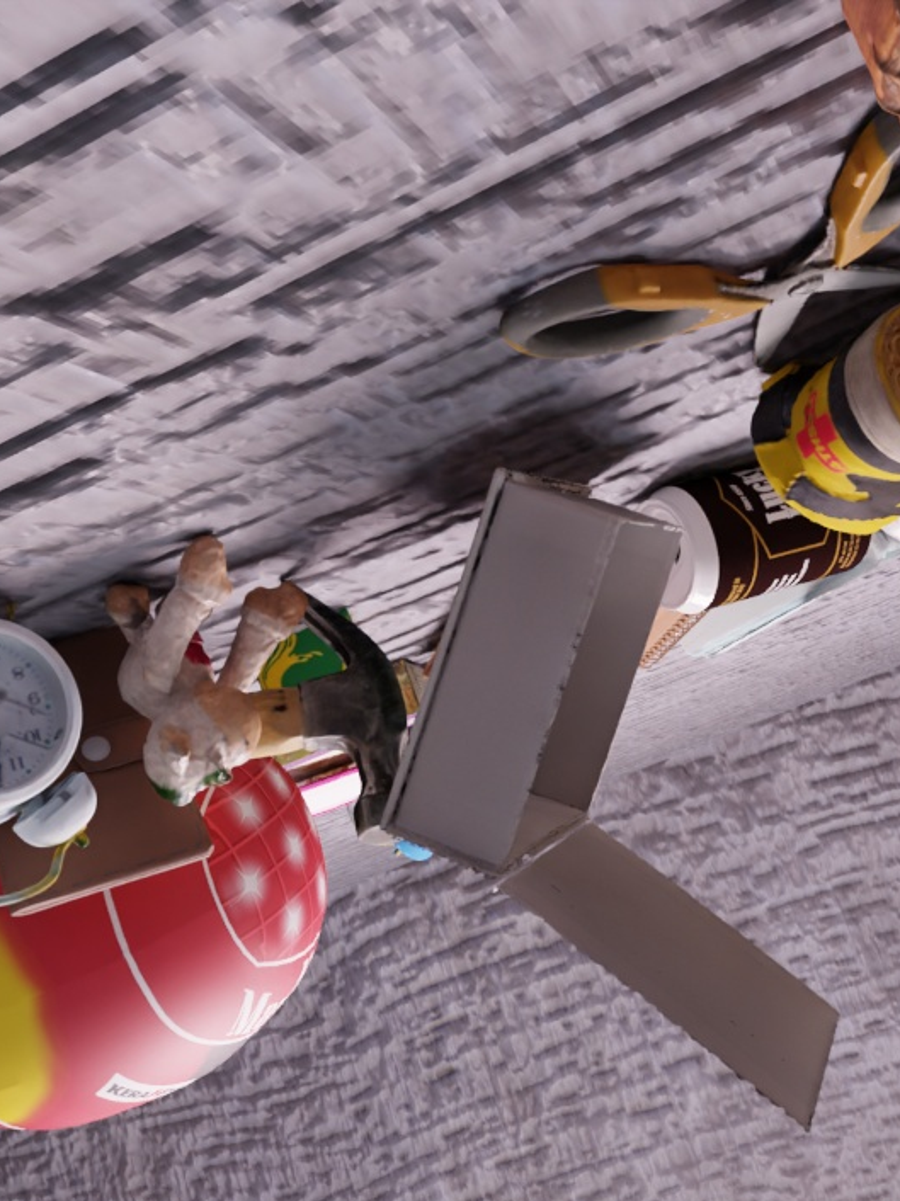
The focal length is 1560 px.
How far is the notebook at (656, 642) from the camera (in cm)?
98.7
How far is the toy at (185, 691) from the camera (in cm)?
66.3
